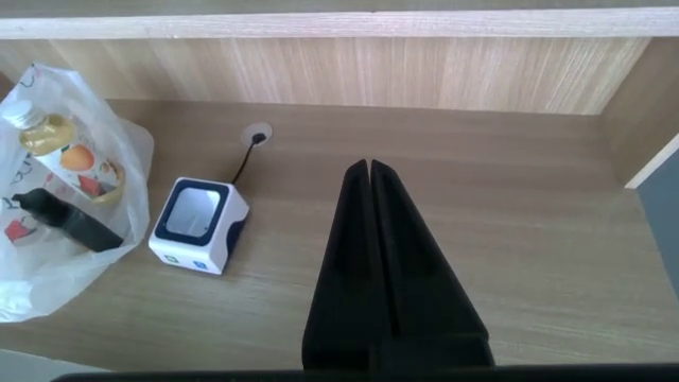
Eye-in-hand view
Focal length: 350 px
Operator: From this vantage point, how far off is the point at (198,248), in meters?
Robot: Depth: 0.415 m.
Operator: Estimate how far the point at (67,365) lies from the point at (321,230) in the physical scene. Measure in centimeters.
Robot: It's about 33.7 cm.
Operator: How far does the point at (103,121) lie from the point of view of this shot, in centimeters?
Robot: The point at (103,121) sits about 54.6 cm away.
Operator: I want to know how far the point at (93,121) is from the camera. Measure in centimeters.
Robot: I'd estimate 53.1 cm.
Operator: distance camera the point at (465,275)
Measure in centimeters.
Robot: Estimated at 42.2 cm.
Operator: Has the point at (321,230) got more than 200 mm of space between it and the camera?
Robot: Yep
